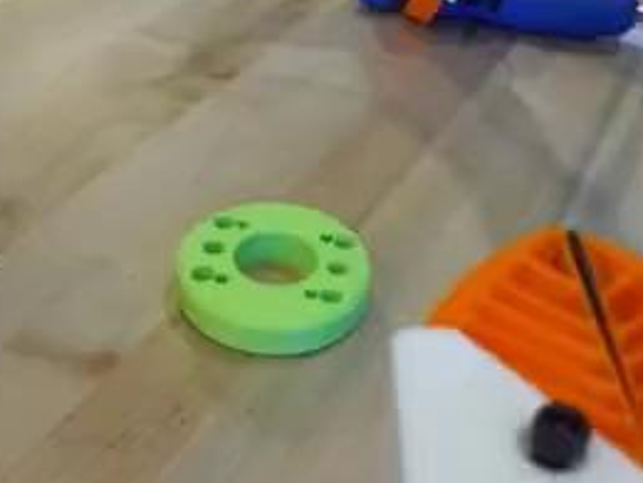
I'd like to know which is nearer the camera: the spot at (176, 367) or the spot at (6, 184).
The spot at (176, 367)

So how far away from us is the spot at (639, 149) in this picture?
0.554 m

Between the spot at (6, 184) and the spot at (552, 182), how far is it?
0.300 m

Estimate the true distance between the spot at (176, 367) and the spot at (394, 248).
0.134 m

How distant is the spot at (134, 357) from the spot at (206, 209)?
0.109 m

